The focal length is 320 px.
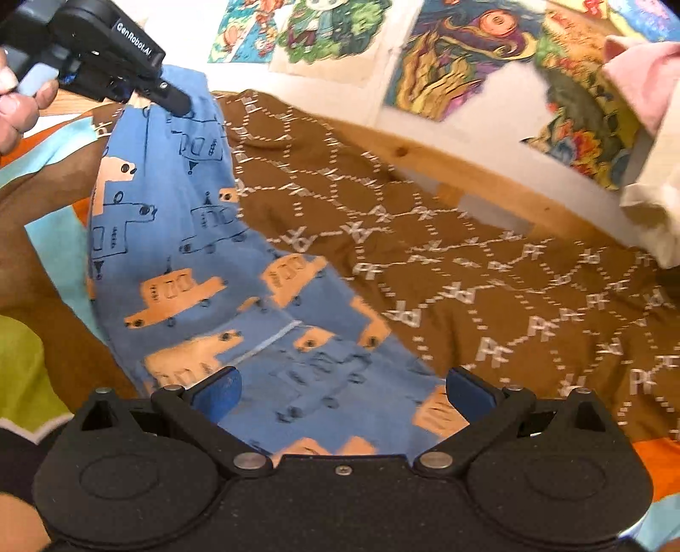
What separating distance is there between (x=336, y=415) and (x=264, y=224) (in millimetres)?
253

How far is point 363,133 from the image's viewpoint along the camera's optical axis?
1.813 ft

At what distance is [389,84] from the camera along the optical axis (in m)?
0.558

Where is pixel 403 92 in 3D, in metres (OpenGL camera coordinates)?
(0.123, 0.415, -0.556)

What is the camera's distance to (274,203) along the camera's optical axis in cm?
37.3

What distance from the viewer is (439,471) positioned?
5.2cm

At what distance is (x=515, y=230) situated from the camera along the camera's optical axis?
20.29 inches

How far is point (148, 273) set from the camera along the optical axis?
241mm

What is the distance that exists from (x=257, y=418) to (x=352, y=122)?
0.562 m

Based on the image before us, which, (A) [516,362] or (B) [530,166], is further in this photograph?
(B) [530,166]

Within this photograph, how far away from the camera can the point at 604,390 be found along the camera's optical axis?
0.227 m

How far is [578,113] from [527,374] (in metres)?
0.558

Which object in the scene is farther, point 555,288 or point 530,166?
point 530,166

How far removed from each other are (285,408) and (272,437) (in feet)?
0.075

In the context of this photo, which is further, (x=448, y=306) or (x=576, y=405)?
(x=448, y=306)

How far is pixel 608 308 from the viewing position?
30.7cm

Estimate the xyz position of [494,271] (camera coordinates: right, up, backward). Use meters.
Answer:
(0.211, 0.031, -0.415)
